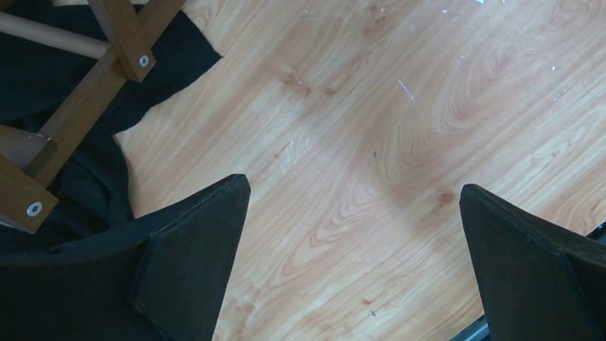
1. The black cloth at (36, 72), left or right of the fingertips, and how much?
242 millimetres left or so.
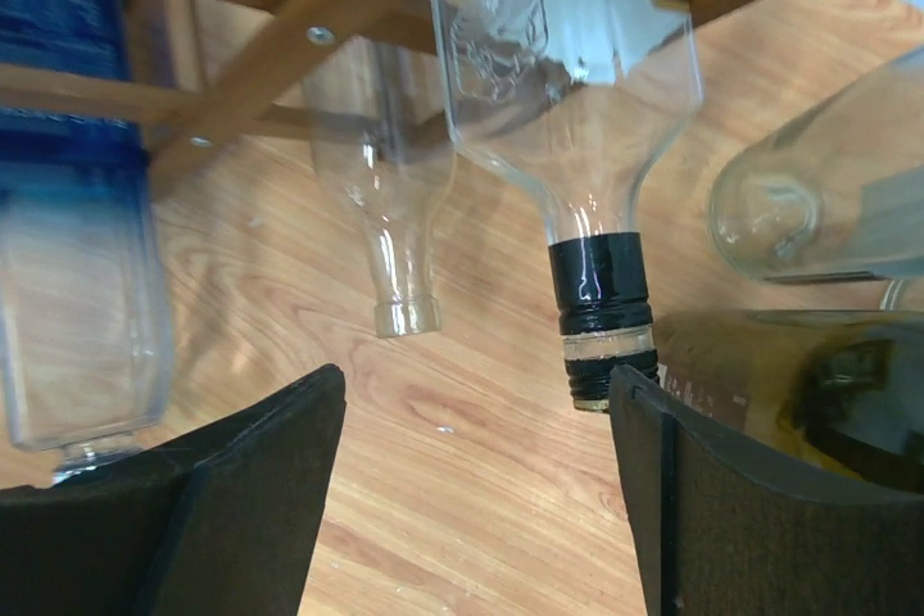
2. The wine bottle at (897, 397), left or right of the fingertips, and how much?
100 millimetres right or so.
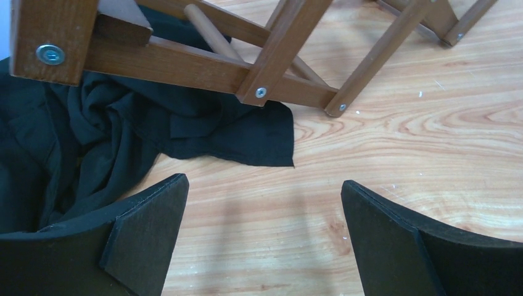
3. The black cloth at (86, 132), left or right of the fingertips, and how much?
162 millimetres left or so.
